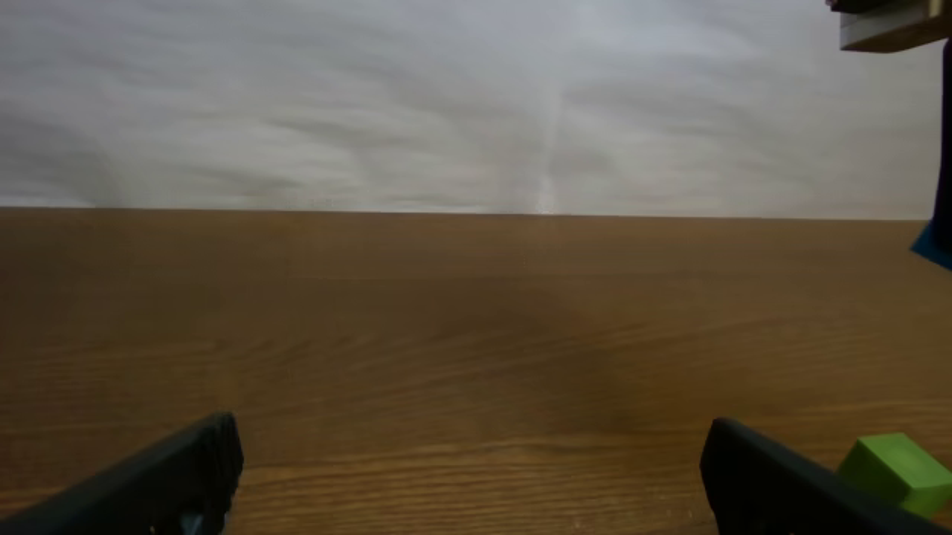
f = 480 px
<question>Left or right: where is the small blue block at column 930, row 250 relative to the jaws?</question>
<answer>right</answer>
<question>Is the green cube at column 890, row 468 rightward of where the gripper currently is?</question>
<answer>yes</answer>
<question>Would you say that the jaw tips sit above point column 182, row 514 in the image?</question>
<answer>yes</answer>
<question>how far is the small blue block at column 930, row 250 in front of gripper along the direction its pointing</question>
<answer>12.9 cm</answer>
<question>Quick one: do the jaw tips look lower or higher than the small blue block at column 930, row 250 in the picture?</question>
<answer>lower</answer>
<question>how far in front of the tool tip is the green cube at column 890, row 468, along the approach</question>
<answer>9.4 cm</answer>
